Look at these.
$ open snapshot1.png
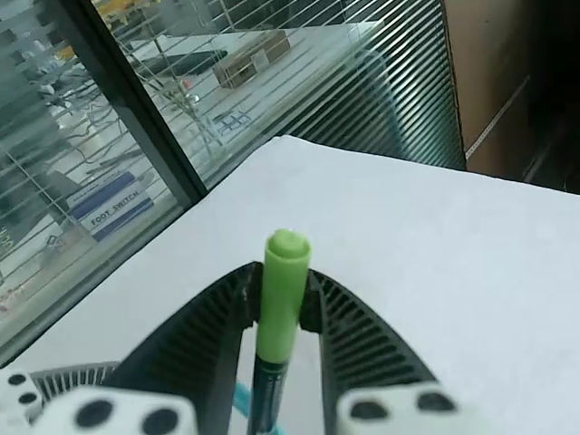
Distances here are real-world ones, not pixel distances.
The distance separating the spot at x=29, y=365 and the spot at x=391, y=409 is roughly 575 millimeters.
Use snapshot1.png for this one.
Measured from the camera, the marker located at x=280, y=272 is 120 millimeters away.
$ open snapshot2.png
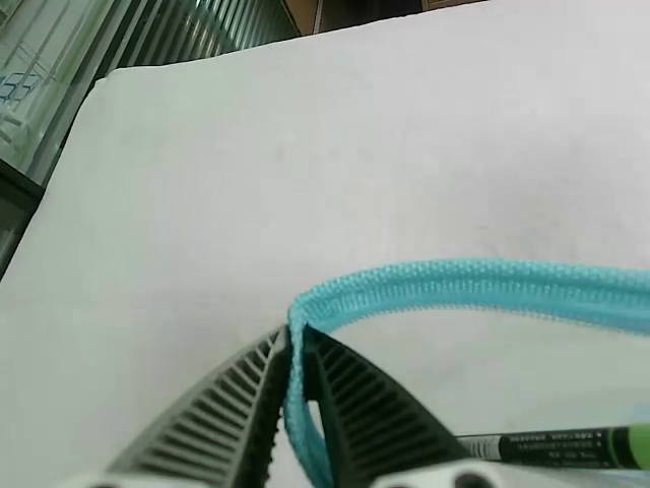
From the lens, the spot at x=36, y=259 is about 418 millimeters away.
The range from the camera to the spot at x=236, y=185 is 381 millimeters.
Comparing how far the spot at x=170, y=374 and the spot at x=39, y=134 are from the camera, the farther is the spot at x=39, y=134.
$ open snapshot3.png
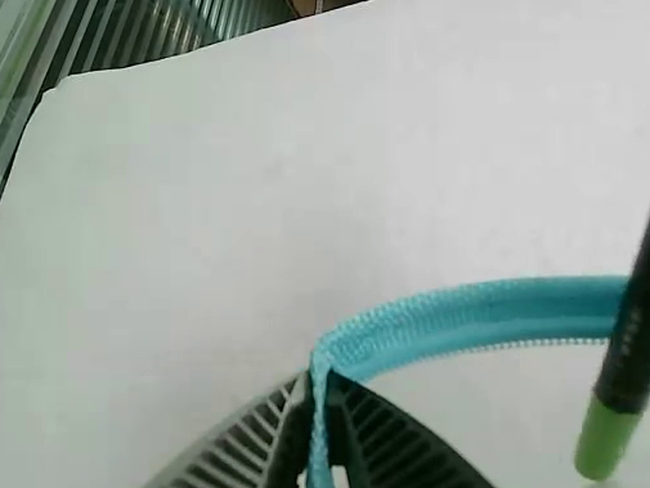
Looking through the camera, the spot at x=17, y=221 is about 443 millimeters away.
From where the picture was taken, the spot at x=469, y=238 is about 305 millimeters away.
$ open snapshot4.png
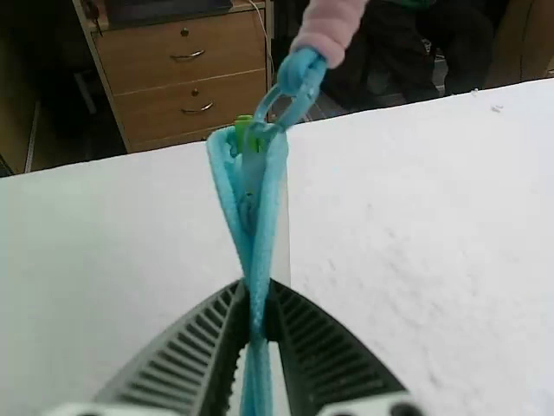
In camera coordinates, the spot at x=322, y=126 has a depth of 558 millimeters.
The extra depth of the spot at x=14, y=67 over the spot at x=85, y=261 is 820 millimeters.
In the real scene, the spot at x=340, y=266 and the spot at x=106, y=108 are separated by 1632 millimeters, point to point.
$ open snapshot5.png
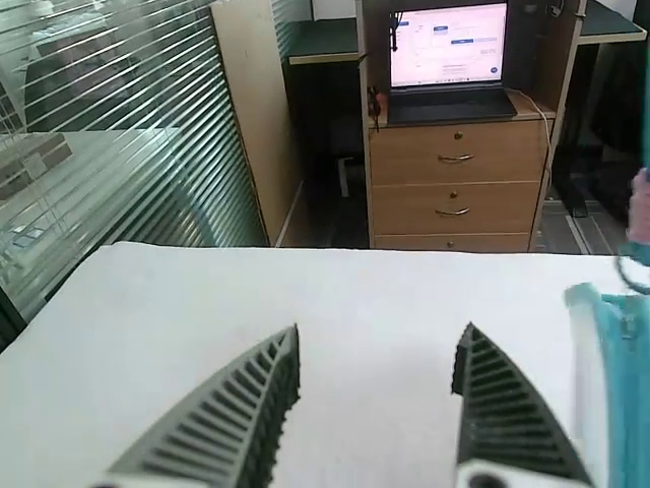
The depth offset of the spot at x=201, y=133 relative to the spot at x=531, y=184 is -279 millimeters.
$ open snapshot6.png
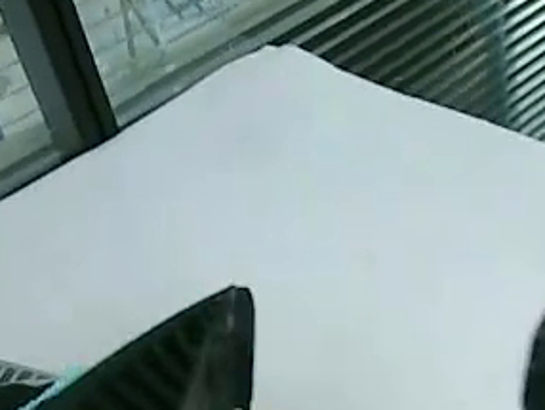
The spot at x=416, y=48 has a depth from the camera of 950 millimeters.
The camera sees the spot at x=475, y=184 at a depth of 580 millimeters.
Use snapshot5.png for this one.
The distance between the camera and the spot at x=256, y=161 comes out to 1307 millimeters.
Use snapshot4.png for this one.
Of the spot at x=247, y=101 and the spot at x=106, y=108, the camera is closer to the spot at x=247, y=101.
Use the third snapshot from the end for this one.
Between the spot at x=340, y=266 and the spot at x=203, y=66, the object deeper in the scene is the spot at x=203, y=66.
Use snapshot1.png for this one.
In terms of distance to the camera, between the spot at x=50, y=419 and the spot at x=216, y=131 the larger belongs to the spot at x=216, y=131.
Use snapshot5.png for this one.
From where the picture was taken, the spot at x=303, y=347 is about 494 millimeters away.
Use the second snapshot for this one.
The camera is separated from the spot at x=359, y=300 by 144 millimeters.
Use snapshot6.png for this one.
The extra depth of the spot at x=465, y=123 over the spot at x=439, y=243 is 94 millimeters.
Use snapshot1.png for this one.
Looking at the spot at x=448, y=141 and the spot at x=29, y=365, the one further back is the spot at x=448, y=141.
